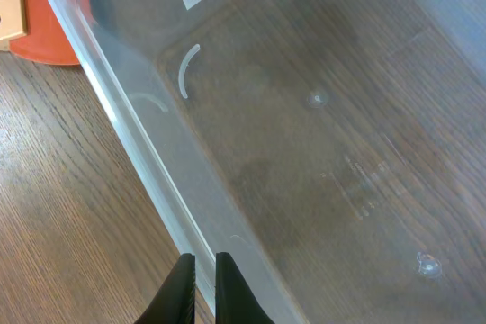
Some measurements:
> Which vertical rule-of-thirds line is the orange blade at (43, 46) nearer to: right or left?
left
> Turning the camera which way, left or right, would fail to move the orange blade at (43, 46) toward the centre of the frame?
right
